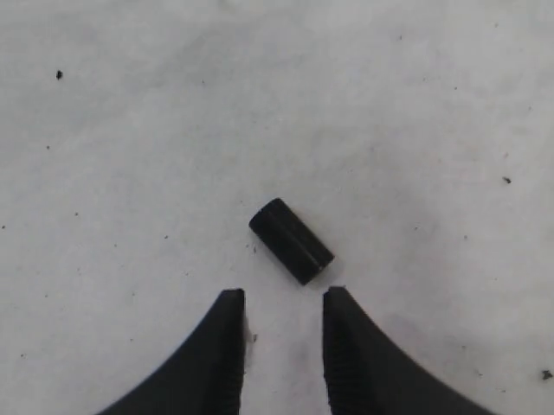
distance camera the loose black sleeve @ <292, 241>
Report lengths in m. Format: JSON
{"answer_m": 0.164}
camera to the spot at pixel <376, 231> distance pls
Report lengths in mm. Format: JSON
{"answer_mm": 180}
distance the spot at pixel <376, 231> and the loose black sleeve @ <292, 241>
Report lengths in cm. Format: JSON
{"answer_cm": 4.0}
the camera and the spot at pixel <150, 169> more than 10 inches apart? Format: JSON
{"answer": false}
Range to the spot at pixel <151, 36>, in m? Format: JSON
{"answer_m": 0.201}
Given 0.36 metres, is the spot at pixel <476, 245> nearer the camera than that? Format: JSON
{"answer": true}
